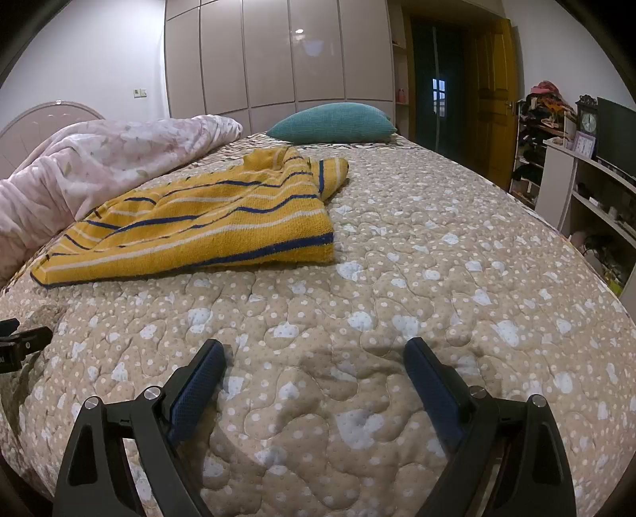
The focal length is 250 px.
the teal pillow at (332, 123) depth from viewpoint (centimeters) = 64.6
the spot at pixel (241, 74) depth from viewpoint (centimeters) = 151.7
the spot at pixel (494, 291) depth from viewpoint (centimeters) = 11.5
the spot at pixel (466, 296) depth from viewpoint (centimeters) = 11.6
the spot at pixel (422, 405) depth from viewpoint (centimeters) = 7.5
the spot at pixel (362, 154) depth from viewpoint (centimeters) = 45.9
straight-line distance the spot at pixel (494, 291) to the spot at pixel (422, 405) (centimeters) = 8.7
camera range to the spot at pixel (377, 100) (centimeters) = 163.2
